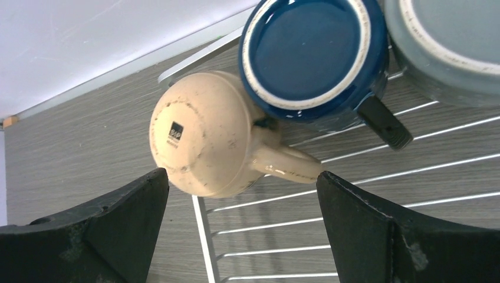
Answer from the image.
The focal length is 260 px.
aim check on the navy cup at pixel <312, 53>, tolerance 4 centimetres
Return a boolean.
false
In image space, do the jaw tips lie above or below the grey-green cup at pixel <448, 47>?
below
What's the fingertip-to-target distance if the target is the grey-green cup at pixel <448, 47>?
11.6 centimetres
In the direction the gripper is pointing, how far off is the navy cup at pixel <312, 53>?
4.2 centimetres
